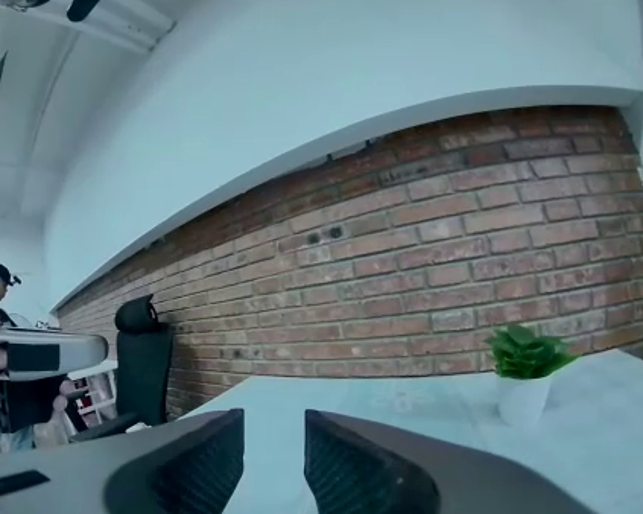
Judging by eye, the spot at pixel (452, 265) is 22.9 in from the camera.
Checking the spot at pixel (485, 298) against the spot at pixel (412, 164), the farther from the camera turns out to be the spot at pixel (412, 164).
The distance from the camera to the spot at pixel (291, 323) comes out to 28.1 in.
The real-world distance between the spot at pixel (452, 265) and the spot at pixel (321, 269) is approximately 14.2 in.
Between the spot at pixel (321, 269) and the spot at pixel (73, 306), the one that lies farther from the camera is the spot at pixel (73, 306).
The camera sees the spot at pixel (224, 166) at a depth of 27.3 in.
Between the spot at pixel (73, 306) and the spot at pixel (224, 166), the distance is 108.4 in.
